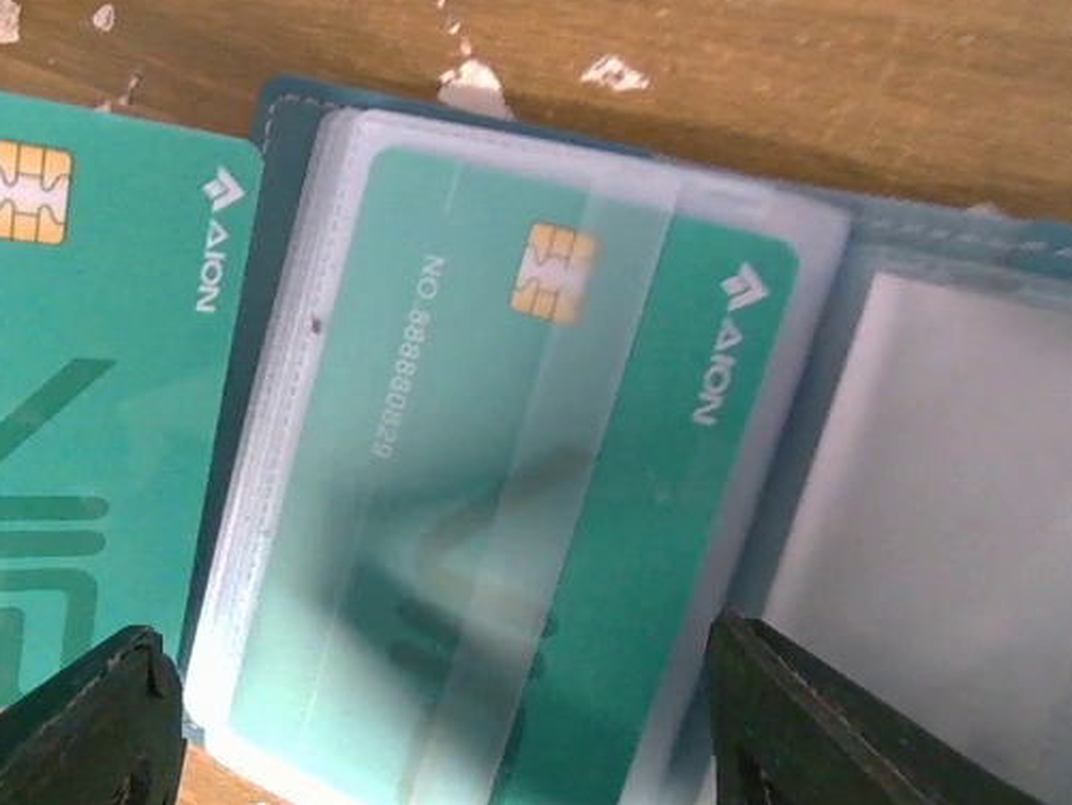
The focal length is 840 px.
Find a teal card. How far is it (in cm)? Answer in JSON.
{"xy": [548, 347], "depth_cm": 10.1}
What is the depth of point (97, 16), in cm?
13.9
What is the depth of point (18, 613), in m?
0.11
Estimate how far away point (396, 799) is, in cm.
11.2
